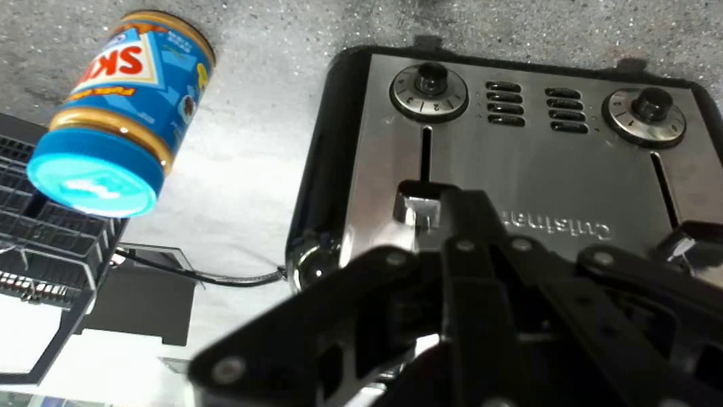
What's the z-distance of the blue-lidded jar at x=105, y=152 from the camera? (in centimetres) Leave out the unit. 28.5
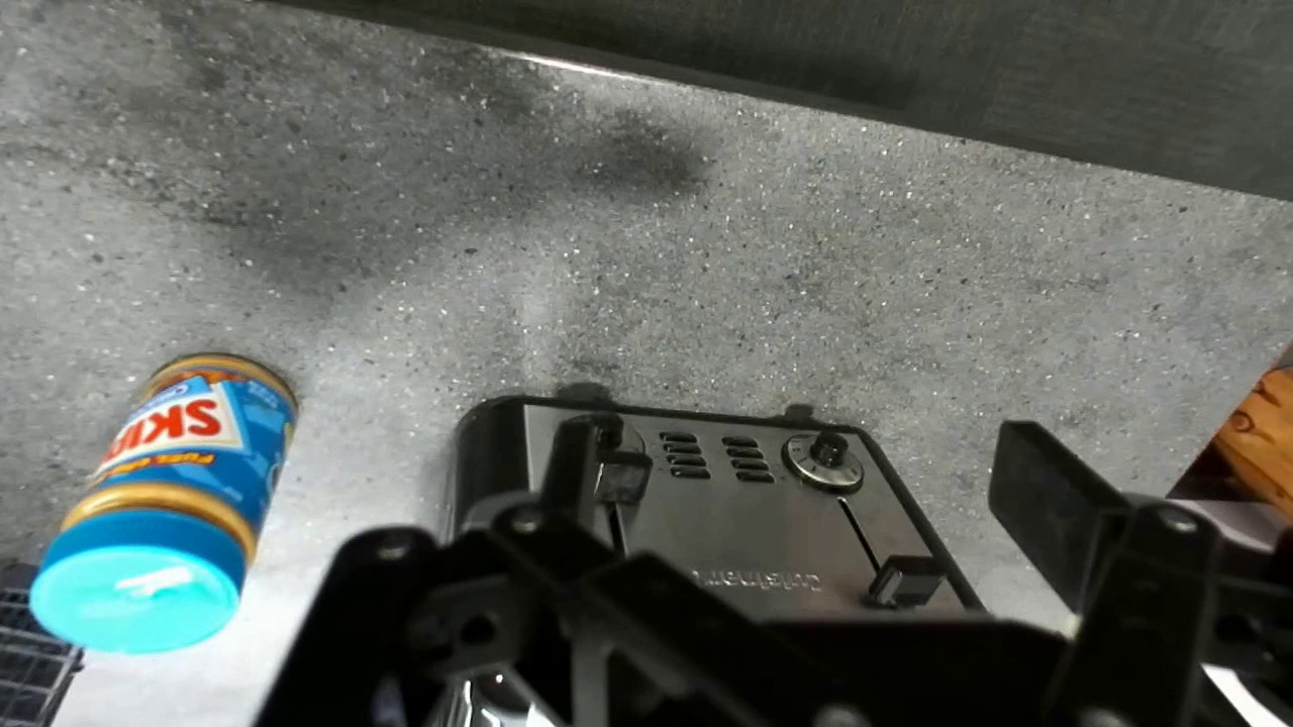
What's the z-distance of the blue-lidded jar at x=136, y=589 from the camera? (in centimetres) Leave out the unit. 30.0
